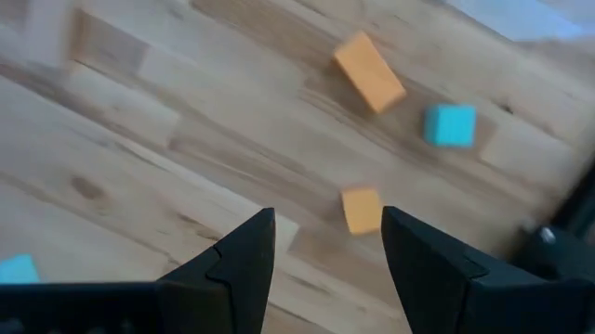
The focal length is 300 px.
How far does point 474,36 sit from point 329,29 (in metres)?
0.125

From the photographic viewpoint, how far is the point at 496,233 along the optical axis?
0.286 m

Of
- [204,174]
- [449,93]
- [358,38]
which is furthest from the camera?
[204,174]

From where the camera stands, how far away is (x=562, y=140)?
26.7 cm

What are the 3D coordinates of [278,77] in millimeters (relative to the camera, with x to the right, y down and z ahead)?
(-22, -81, 271)

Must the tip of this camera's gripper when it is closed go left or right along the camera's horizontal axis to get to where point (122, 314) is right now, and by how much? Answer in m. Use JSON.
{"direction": "left", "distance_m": 0.033}

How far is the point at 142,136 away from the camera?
0.286 meters

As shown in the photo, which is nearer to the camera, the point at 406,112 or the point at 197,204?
the point at 406,112

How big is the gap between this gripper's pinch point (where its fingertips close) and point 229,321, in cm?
5.7

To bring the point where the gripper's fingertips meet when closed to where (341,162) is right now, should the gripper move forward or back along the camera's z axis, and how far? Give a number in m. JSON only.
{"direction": "forward", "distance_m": 0.173}

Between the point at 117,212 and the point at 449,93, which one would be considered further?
the point at 117,212

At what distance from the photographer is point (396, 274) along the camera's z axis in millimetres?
93

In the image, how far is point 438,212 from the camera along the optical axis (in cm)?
28.6

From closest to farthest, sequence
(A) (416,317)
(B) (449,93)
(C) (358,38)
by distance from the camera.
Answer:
(A) (416,317) → (C) (358,38) → (B) (449,93)

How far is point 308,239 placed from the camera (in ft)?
0.972

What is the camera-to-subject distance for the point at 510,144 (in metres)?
0.271

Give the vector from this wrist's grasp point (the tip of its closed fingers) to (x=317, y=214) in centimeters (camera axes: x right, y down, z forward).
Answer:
(0.3, 2.7, 18.2)

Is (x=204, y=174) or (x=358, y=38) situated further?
(x=204, y=174)

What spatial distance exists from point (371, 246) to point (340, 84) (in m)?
0.157

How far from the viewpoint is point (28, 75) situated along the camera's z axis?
280 mm

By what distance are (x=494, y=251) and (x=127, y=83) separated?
0.383 meters

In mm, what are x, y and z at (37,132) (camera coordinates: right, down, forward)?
(-258, -34, 289)

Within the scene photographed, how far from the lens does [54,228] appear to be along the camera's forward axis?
1.002ft

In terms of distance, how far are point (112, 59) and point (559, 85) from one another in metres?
0.400

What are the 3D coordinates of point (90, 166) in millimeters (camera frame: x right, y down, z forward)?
(-209, -1, 293)

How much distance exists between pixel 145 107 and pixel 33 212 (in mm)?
165

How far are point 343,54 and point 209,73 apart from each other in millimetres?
121
